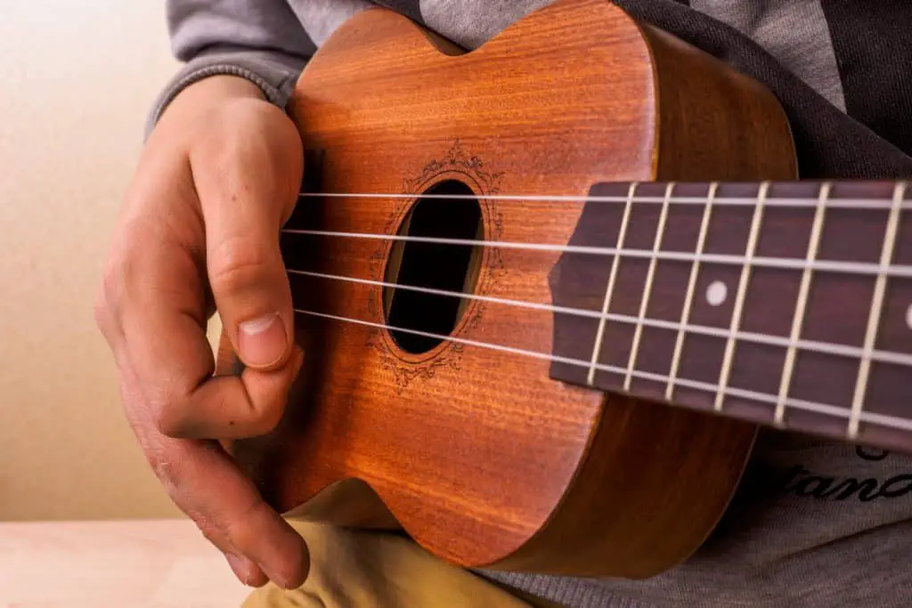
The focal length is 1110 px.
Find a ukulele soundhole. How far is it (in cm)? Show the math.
Position in the image: (432, 265)
Endpoints: (409, 351), (456, 182)
Size in pixels = √((456 - 409)² + (351 - 182)²) = 175 px
Actual size ≈ 5.0 cm
Depth = focal length · actual size / size in pixels = 1110 · 5.0 / 175 = 31.7 cm
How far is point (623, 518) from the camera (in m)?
0.254
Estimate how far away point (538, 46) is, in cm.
27.8
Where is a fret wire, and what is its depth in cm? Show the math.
Position in the image: (875, 312)
Endpoints: (851, 440), (901, 182)
Size in pixels = √((901 - 851)² + (440 - 182)²) = 263 px
Actual size ≈ 4.8 cm
Depth = focal length · actual size / size in pixels = 1110 · 4.8 / 263 = 20.3 cm
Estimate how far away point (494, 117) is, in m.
0.284
